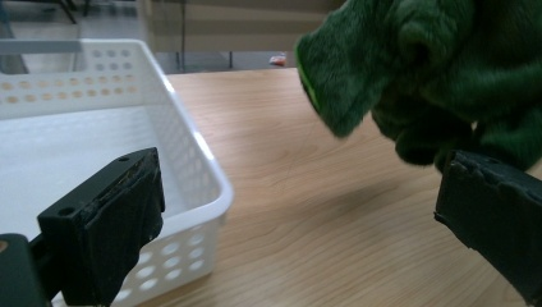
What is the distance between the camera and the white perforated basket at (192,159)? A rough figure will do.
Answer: ~200 mm
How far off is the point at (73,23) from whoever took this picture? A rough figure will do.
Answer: ~2489 mm
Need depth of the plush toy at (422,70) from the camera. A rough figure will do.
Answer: ~159 mm
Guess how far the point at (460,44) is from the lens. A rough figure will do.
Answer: ~148 mm
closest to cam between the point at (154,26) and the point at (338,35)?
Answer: the point at (338,35)
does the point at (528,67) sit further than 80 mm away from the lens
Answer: yes
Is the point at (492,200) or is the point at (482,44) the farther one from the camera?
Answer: the point at (482,44)
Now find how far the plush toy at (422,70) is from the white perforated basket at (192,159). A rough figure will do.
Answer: ~158 mm
